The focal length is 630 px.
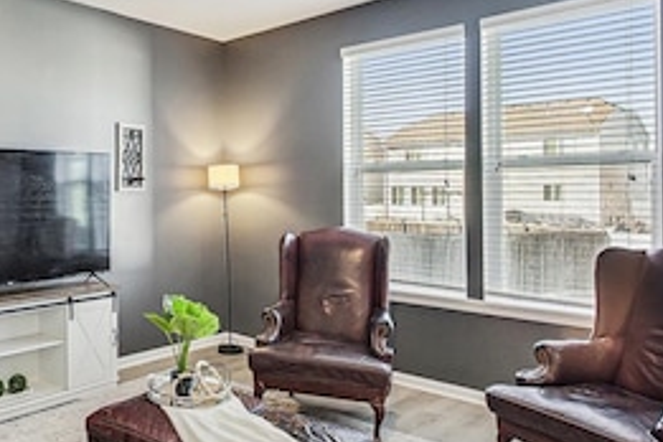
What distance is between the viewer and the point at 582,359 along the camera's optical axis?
132 inches

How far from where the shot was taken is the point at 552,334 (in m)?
4.12

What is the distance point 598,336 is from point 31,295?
126 inches

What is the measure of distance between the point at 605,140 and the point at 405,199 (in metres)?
1.31

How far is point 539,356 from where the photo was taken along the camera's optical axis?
3.35 m

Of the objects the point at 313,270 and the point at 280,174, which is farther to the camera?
the point at 280,174

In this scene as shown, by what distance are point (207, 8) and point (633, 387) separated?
3.57 meters

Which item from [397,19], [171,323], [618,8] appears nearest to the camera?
[171,323]

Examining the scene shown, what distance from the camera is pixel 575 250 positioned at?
13.6ft

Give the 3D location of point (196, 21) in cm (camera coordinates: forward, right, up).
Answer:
(494, -113, 165)

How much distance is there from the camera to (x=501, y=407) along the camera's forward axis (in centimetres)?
314

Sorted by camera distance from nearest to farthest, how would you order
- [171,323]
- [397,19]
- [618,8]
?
[171,323] < [618,8] < [397,19]

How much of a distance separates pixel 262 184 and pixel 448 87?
1.72 meters

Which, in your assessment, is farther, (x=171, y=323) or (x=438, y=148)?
(x=438, y=148)

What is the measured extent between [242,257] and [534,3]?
2952mm

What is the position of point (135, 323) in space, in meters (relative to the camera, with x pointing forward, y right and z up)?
(4.81, -1.59, -0.81)

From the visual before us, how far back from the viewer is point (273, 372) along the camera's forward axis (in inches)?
143

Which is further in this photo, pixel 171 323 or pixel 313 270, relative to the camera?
pixel 313 270

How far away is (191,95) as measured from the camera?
5.26 metres

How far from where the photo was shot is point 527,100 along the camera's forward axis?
13.9 feet

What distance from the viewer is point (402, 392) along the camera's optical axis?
4.45 m

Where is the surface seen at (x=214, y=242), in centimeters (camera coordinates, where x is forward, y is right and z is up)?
(550, -108, -18)

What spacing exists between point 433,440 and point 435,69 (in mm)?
2426
